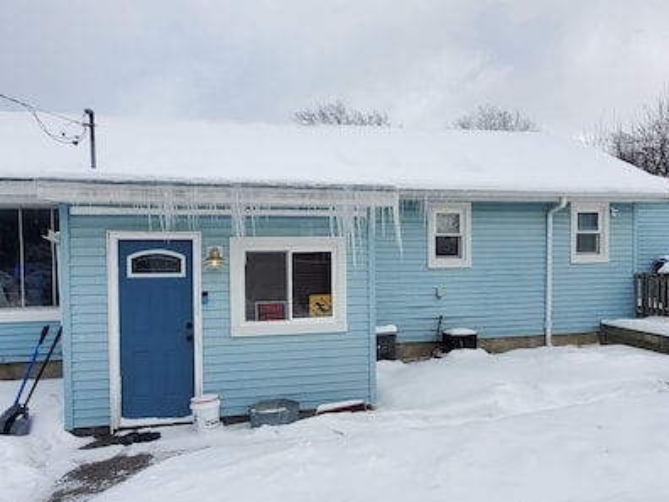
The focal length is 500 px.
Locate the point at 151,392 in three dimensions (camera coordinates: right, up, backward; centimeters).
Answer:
(-205, -159, -557)

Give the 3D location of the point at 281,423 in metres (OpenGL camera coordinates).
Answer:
(-0.59, -1.91, -5.52)

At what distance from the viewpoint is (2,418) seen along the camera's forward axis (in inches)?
206

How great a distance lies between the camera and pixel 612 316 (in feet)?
30.5

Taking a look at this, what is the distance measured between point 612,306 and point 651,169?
17.3m

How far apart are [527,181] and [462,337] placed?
9.48 feet

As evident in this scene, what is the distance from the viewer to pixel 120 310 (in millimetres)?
5447

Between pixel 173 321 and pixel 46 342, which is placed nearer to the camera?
pixel 173 321

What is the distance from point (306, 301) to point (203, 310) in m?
1.19

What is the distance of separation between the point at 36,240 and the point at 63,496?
449 cm

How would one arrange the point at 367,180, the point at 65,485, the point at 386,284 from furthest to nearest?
the point at 386,284 > the point at 367,180 > the point at 65,485

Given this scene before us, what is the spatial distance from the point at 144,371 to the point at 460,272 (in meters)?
5.42

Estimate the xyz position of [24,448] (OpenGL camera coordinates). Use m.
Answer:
(-3.01, -1.92, -4.85)

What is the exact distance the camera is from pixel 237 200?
5.33 m

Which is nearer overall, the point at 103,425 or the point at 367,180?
the point at 103,425

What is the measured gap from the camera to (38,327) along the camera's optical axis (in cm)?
720

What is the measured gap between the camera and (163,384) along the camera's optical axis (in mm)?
5610

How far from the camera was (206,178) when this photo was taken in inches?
207

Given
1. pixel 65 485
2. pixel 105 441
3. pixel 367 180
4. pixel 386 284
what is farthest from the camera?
pixel 386 284

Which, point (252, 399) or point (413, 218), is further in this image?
point (413, 218)

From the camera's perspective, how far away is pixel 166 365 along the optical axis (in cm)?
562

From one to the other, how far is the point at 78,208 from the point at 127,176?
714 millimetres

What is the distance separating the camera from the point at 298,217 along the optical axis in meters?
5.84
